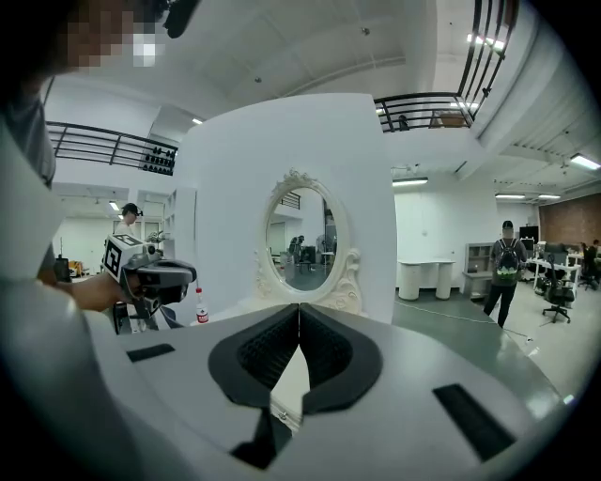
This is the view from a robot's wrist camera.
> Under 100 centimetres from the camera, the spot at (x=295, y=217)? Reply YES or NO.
YES
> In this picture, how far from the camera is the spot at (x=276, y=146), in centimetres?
Relative to the camera, the spot at (x=276, y=146) sits at a depth of 82.9 centimetres.
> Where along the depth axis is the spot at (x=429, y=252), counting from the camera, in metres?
The z-distance from the camera to the spot at (x=429, y=252) is 2.338 metres.
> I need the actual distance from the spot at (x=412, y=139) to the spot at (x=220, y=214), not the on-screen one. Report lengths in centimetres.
Measured in 3D, the distance from the spot at (x=412, y=139) to the spot at (x=220, y=214) is 282.2 centimetres.
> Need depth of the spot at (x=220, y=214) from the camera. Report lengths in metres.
The spot at (x=220, y=214) sits 1.191 metres from the camera.
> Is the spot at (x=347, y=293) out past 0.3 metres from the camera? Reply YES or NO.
YES
